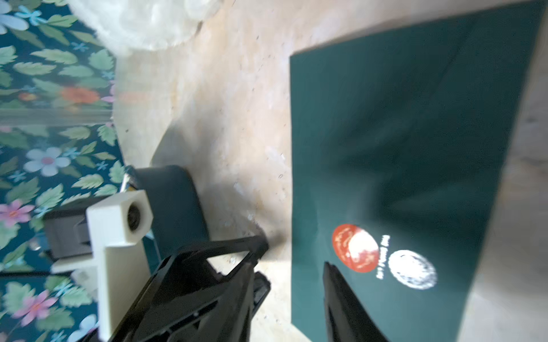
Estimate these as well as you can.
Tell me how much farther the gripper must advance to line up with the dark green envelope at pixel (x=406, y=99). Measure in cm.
3.5

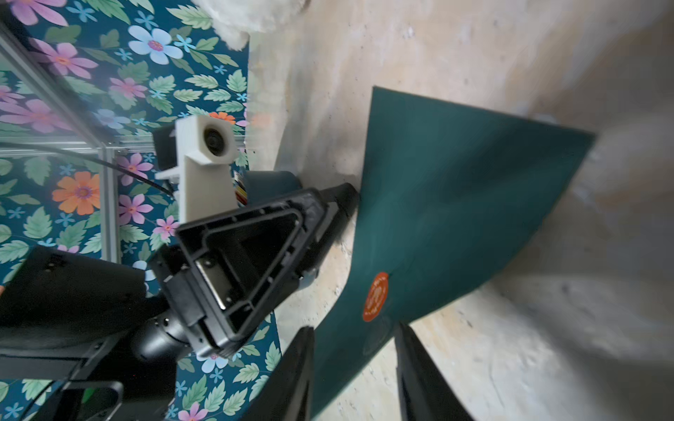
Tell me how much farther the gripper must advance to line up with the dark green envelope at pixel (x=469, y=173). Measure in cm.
2.7

